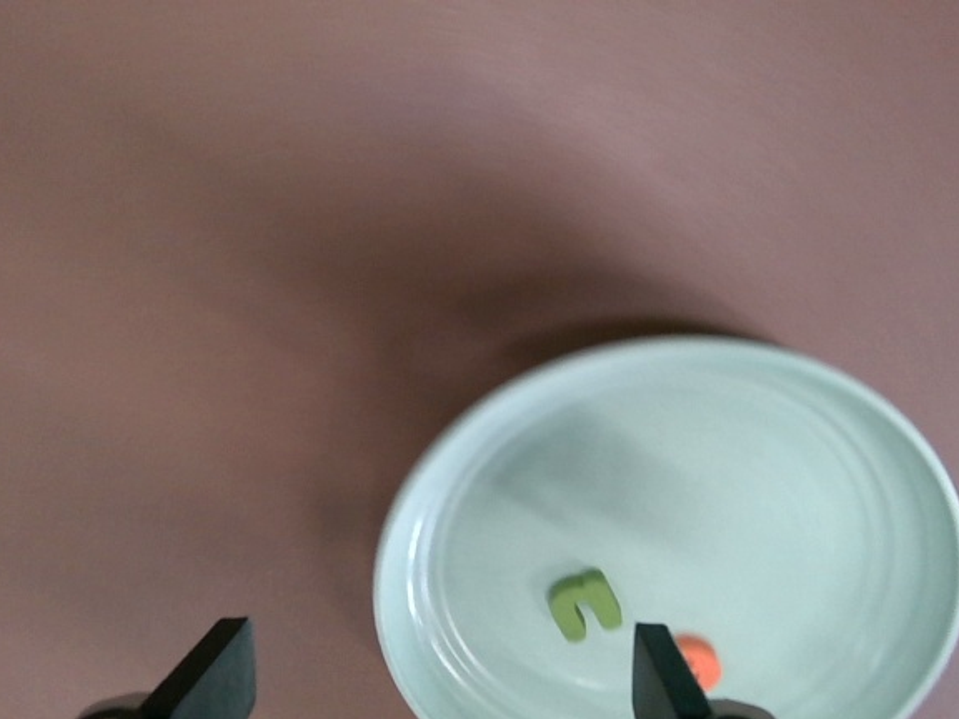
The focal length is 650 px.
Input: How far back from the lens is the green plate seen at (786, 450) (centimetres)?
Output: Roughly 21.9 centimetres.
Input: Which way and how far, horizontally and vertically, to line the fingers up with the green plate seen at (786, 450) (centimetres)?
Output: 11.2 centimetres right, 3.7 centimetres up.
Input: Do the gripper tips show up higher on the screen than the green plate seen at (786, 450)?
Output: No.
